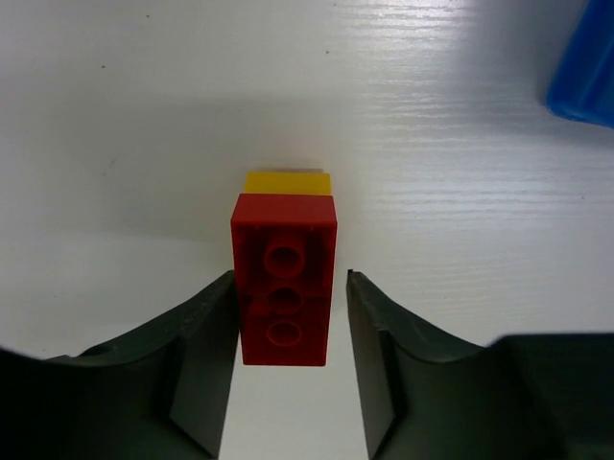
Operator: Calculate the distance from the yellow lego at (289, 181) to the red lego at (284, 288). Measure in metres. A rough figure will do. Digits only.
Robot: 0.04
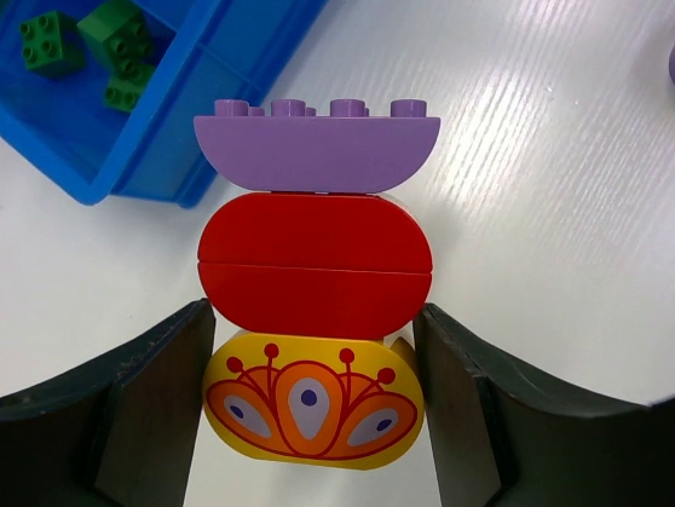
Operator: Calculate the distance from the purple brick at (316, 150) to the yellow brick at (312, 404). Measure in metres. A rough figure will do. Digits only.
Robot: 0.07
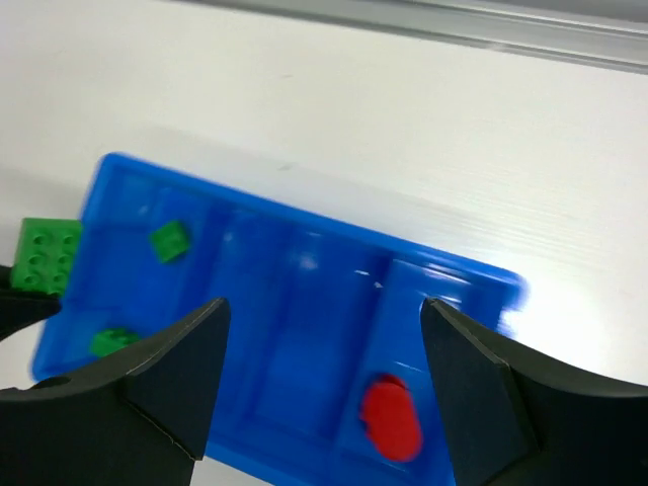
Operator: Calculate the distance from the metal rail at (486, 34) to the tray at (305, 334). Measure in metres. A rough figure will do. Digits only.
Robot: 0.33
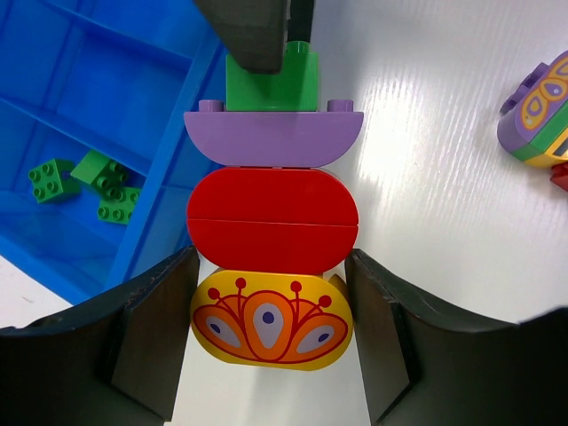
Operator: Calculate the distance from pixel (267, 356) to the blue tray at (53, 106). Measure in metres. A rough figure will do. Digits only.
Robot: 0.32
